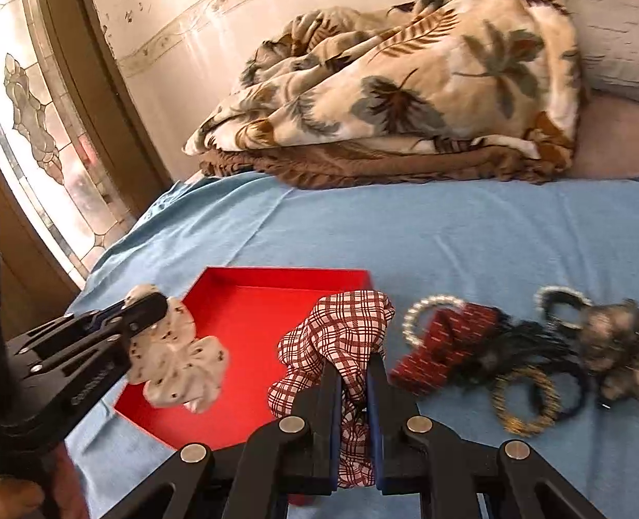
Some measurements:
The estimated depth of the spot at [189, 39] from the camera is 84.3 cm.
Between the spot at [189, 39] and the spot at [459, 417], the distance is 123.4 cm.
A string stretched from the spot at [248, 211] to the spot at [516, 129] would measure 50.4 cm.
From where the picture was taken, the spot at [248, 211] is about 60.3 cm away.
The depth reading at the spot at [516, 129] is 41.1 cm.
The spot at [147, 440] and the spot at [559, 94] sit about 69.0 cm from each other.
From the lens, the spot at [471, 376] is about 21.7 cm away.
